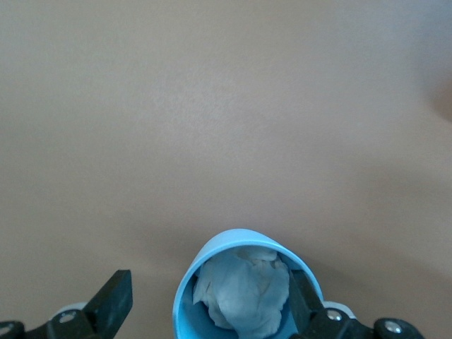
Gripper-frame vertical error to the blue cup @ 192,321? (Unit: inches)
Move the gripper 1.5in down.
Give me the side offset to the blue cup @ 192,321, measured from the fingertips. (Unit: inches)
Approximately 0.5in left.
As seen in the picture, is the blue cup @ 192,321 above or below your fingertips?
The blue cup @ 192,321 appears below the fingertips in the picture.
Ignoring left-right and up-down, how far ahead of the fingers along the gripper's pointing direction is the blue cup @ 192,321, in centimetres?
Looks like 1.2cm.
